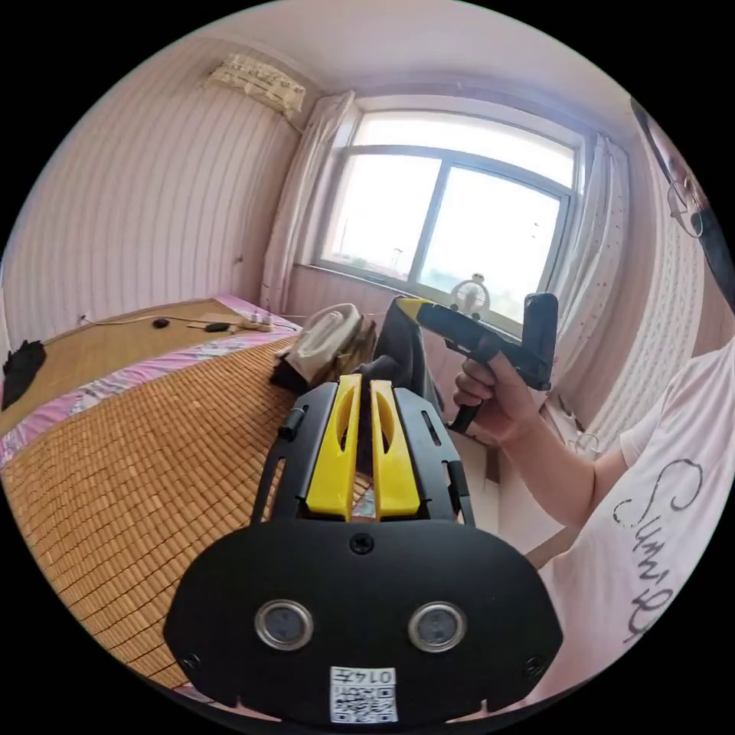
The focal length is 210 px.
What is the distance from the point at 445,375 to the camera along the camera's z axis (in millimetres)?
1568

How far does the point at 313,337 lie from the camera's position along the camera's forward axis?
0.57 metres
